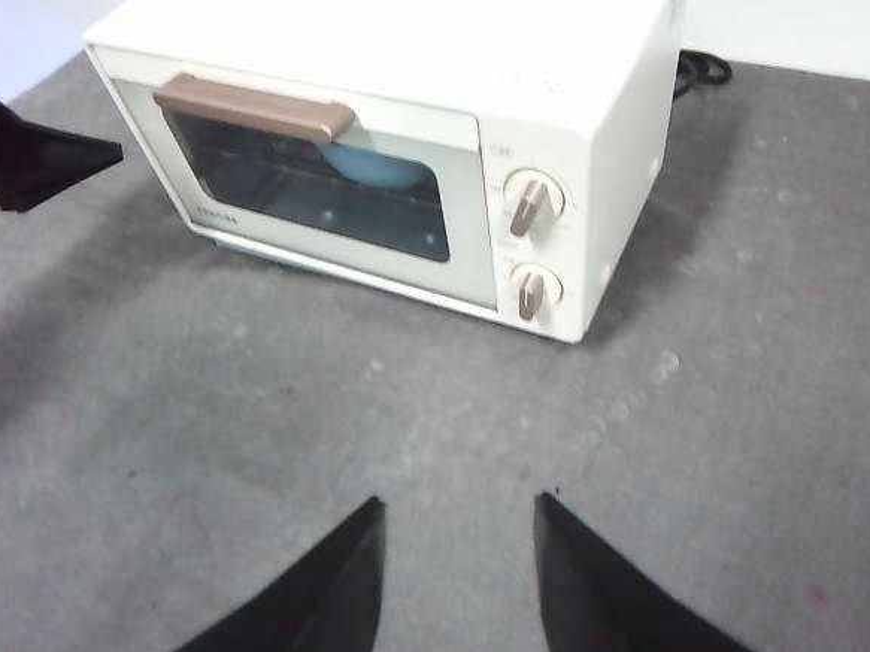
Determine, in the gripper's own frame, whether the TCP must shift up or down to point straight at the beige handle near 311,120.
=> Up.
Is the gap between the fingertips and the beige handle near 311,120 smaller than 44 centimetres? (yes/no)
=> Yes.
